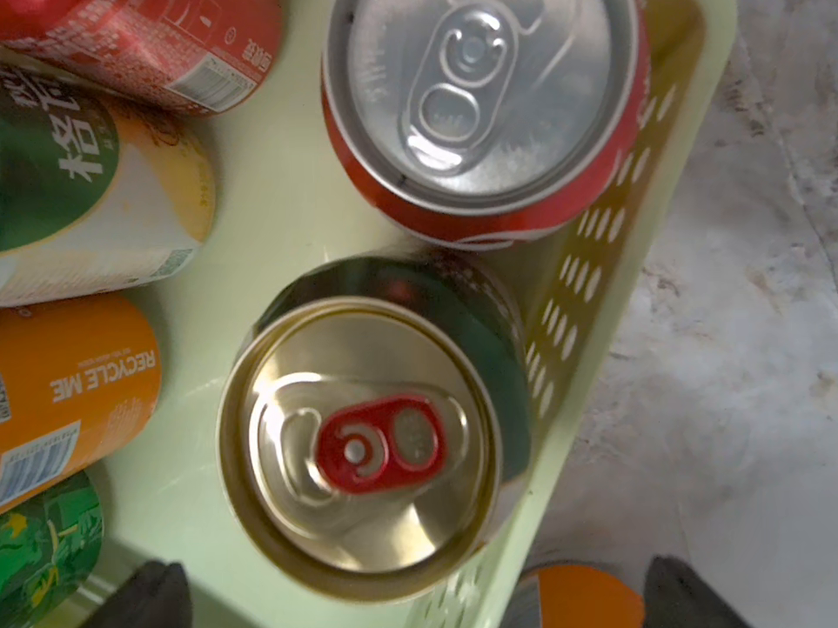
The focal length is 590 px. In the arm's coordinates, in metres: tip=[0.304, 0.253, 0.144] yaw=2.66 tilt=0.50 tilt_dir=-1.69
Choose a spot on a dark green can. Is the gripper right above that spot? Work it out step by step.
Dark green can: pixel (369, 444)
Going straight down, the gripper lands at: (433, 548)
Error right in the picture ~ -0.011 m
Error up in the picture ~ 0.018 m
Picture right, in the arm's axes = (cos(yaw), sin(yaw)) = (cos(2.66), sin(2.66)) = (-0.886, 0.463)
Picture up, in the arm's axes = (-sin(yaw), cos(yaw)) = (-0.463, -0.886)
Move = error right * picture right + error up * picture up = -0.011 * (-0.886, 0.463) + 0.018 * (-0.463, -0.886) = (0.001, -0.021) m
Goal = tip + move = (0.304, 0.253) + (0.001, -0.021) = (0.305, 0.232) m
Length of the move = sqrt(0.001**2 + (-0.021)**2) = 0.021 m
Lined up (within 0.02 m)? 0.021 >= 0.02, so no
